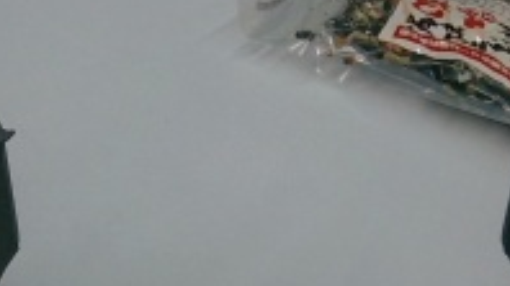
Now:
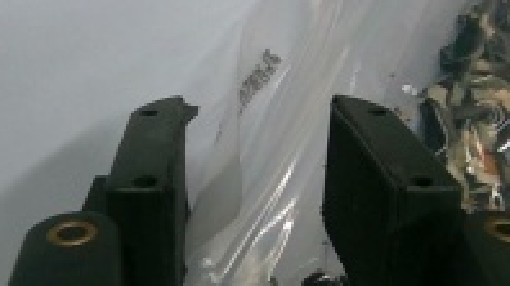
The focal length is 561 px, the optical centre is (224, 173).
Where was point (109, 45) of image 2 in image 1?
out of view
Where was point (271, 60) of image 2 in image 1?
out of view
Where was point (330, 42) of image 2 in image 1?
out of view
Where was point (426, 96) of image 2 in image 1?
out of view
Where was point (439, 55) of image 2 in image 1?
out of view
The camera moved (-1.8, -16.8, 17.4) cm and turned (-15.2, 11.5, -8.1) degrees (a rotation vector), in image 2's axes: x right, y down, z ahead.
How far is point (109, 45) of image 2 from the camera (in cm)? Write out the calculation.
In image 1: out of view, so can't triangulate
Depth by eye ≈ 12.3 cm
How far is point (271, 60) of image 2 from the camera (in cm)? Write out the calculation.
In image 1: out of view, so can't triangulate
Depth by eye ≈ 13.4 cm
